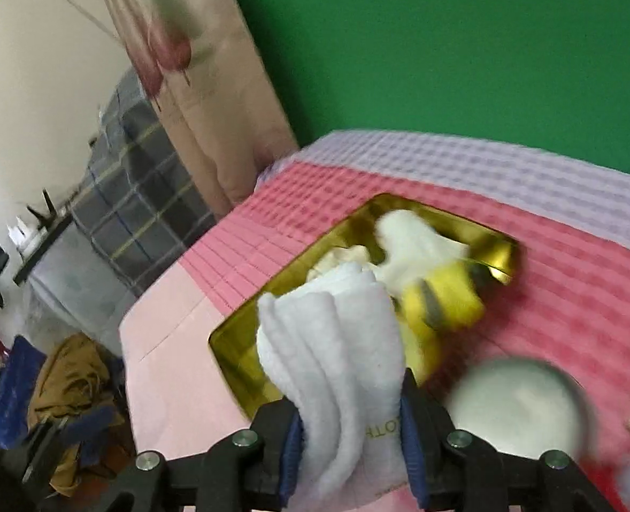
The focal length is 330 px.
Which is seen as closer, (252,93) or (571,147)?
(571,147)

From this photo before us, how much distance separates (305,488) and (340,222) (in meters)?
0.276

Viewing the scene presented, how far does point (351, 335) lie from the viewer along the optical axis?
0.100 metres

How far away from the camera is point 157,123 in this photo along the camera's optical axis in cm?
83.6

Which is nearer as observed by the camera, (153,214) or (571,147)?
(571,147)

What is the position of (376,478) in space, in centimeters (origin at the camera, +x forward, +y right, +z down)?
(8.2, 1.7, 6.7)

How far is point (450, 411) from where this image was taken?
0.162 m

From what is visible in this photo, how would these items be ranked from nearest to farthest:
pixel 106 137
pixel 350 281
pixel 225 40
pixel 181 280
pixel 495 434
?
pixel 350 281
pixel 495 434
pixel 181 280
pixel 225 40
pixel 106 137

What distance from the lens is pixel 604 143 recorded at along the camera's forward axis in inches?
10.82

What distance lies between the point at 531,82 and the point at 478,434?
0.409 meters

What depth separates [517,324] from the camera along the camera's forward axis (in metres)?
0.219

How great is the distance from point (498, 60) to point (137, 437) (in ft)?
2.113

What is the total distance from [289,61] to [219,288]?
0.530 metres

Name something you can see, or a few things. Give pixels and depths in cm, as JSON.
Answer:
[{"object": "folded white terry cloth", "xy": [336, 362], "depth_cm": 9.4}]

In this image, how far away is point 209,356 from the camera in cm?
34.8

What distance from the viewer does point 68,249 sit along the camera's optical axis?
784 millimetres

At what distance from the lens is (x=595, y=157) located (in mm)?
295

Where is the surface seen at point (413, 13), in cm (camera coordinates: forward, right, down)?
(36.7, 12.8, -35.7)
